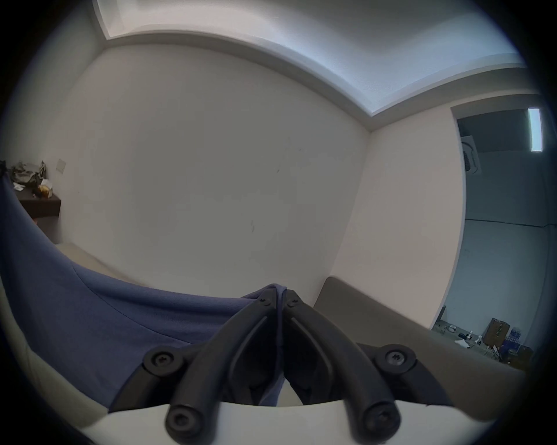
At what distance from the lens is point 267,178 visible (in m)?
1.01

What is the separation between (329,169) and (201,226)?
0.96 meters

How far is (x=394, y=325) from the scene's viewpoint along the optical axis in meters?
0.54

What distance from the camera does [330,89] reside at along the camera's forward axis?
3.277 ft

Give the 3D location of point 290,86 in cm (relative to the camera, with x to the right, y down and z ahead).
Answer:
(10.0, -108.7, 101.5)

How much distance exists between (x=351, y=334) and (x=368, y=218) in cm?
76.3

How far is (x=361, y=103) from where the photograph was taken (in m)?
1.06

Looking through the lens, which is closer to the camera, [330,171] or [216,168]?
[216,168]

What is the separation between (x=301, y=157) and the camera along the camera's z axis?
1.07 meters

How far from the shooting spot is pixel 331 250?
3.912 feet

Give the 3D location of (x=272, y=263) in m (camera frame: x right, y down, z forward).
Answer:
(-0.037, 0.267, 1.056)

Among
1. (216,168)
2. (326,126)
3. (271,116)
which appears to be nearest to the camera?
(216,168)

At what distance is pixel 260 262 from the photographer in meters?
1.03

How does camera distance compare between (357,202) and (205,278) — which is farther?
(357,202)

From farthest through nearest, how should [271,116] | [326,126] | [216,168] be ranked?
1. [326,126]
2. [271,116]
3. [216,168]

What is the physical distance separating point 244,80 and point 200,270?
1.35m

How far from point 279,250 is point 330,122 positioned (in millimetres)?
1078

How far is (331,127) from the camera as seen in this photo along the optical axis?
114.0 centimetres

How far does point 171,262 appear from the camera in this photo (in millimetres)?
855

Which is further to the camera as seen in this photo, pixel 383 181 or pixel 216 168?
pixel 383 181

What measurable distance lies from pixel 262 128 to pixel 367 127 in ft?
3.36

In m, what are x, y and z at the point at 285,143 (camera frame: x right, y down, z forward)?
(0.048, -0.533, 1.031)

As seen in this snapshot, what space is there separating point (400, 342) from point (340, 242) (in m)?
0.84
